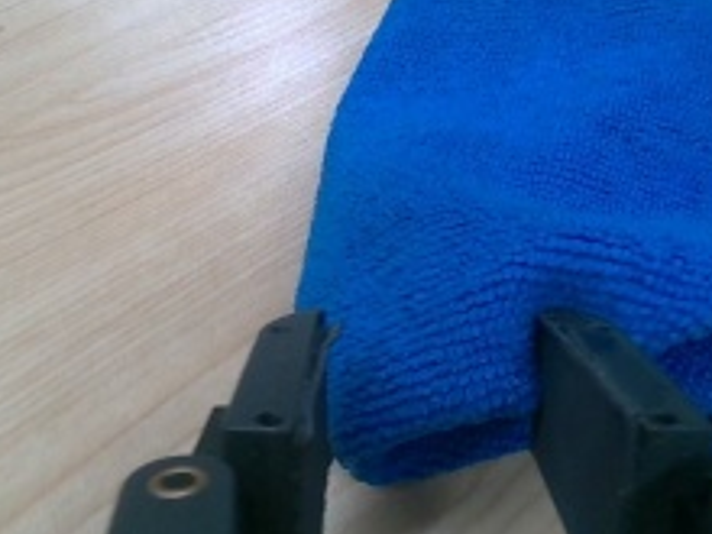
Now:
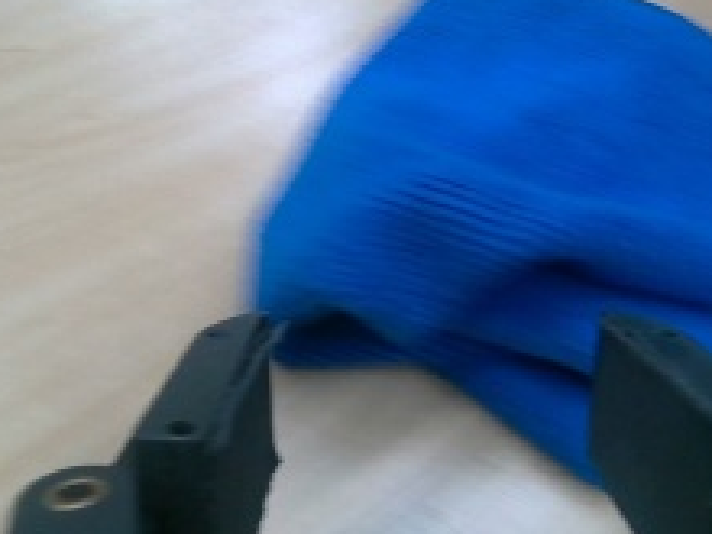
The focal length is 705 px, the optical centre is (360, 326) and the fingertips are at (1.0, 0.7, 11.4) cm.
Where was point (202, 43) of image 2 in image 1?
[190, 12]
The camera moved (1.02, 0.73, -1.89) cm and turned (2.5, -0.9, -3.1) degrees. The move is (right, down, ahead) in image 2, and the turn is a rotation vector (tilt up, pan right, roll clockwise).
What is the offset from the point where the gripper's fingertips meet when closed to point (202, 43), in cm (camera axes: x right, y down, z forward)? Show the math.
Same point in image 1: (190, 12)
Lens distortion: small
Without the rotation = (190, 12) rotated by (-2.5, 0.9, 3.1) degrees = (221, 41)
Shift in x = 221 − 202 = 19 px
Pixels from centre = 221 − 360 = -139 px
Depth = (focal length × move right − pixels from centre × move ahead) ÷ shift = (705 × 1.02 − (-139) × (-1.89)) ÷ 19 = (719.1 − 262.71) ÷ 19 = 456.39 ÷ 19 = 24.0 cm
Right of the camera = (x − centre x) × depth ÷ focal length = (202 − 360) × 24.0 ÷ 705 = -5.4 cm
Down from the camera = (y − centre y) × depth ÷ focal length = (43 − 326) × 24.0 ÷ 705 = -9.6 cm
From the fingertips = (right, down, depth) − fingertips = (-5.4, -9.6, 24.0) − (1.0, 0.7, 11.4) = (-6.4, -10.3, 12.6) cm
Would the fingertips close on that exact spot? no
